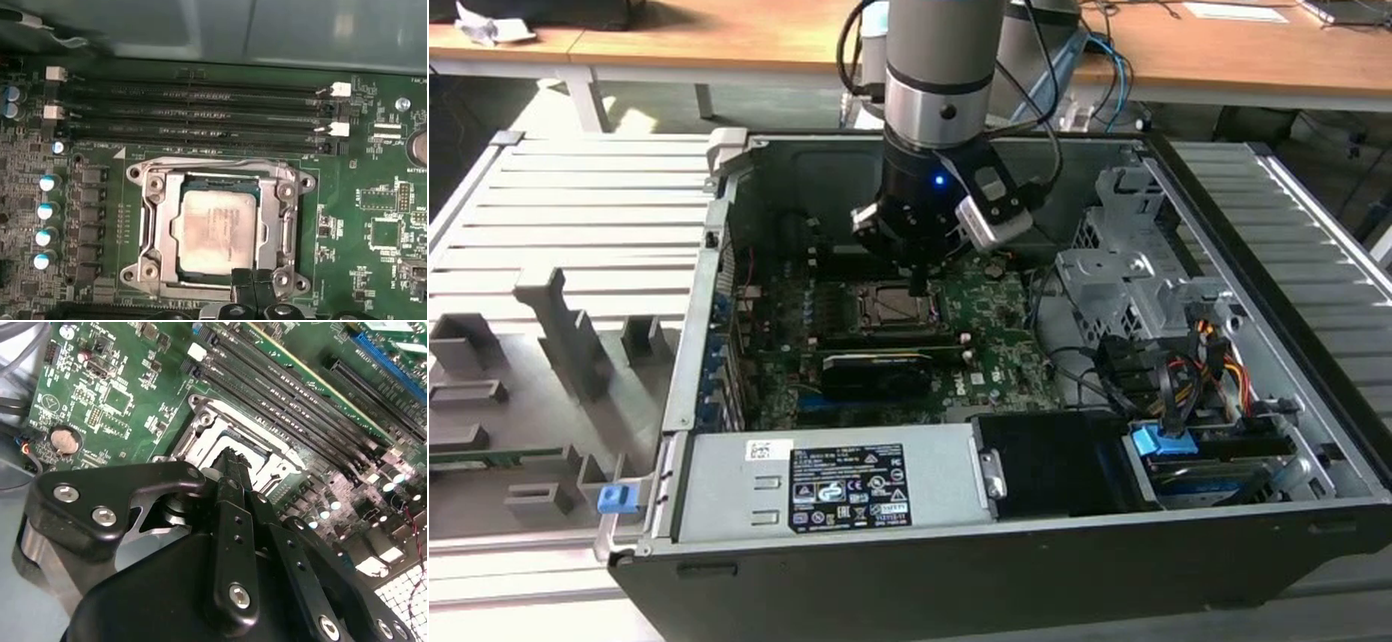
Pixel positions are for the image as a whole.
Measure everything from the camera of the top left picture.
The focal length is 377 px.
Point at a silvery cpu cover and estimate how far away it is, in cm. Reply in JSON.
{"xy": [286, 227], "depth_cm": 19.8}
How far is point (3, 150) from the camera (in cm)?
20.5
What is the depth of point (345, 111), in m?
0.193
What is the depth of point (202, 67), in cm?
20.8
